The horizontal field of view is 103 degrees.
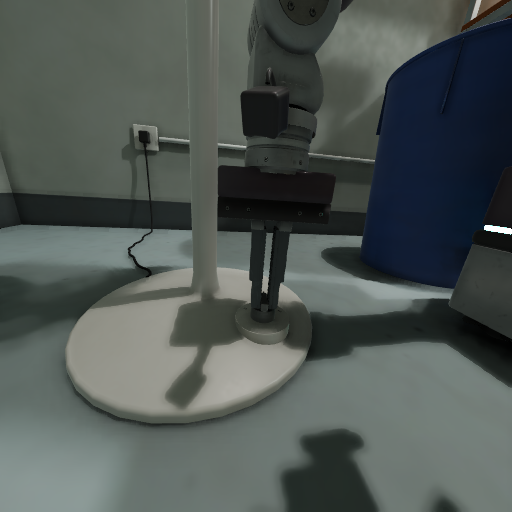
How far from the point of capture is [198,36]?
0.674ft

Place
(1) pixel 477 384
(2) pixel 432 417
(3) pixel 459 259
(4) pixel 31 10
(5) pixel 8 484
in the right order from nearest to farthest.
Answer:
(5) pixel 8 484 → (2) pixel 432 417 → (1) pixel 477 384 → (3) pixel 459 259 → (4) pixel 31 10

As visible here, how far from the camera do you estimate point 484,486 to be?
0.478ft

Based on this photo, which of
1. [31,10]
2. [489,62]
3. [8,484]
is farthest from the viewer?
[31,10]

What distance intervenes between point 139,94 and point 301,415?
1025 mm

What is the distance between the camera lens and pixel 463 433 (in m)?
0.179

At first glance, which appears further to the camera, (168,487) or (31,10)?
(31,10)

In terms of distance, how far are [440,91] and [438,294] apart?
412 mm

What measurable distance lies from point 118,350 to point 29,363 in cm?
9.7

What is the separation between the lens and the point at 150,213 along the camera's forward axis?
0.861 metres

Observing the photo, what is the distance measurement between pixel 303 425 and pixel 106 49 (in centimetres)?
112.4

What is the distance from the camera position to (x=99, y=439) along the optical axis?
15.7 cm

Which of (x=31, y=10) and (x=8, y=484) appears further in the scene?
(x=31, y=10)

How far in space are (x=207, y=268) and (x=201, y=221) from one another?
6.6 cm

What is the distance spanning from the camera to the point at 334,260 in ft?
2.065

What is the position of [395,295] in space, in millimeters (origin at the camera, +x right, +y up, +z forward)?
(292, -83, 427)

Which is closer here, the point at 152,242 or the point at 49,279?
the point at 49,279

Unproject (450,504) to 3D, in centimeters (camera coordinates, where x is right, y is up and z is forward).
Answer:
(13.0, -16.6, 13.6)

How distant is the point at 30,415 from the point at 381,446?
29.0cm

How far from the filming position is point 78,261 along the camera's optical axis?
0.486 metres

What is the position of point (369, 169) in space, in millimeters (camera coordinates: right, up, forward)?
(536, 408, 962)

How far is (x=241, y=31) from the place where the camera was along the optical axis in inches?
28.67

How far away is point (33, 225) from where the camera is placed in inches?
31.43
